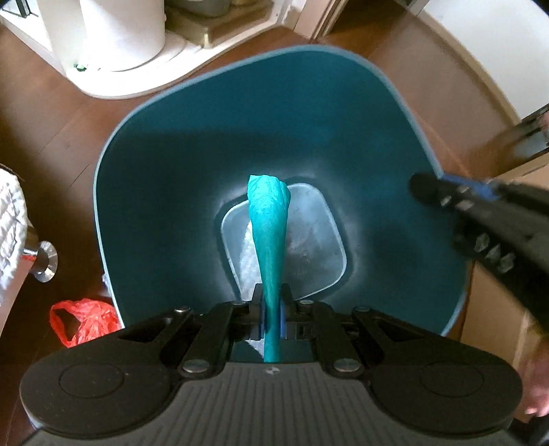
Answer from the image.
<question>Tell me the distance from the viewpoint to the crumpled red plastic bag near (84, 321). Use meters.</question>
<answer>0.320 m.</answer>
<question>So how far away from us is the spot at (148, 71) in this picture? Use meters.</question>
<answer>0.419 m.</answer>
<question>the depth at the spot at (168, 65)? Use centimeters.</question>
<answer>43.2 cm.</answer>
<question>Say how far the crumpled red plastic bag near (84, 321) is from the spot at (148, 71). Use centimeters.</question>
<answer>49.2 cm.</answer>
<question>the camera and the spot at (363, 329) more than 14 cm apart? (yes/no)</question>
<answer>No.</answer>
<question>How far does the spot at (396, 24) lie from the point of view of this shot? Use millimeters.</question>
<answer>724 mm.</answer>
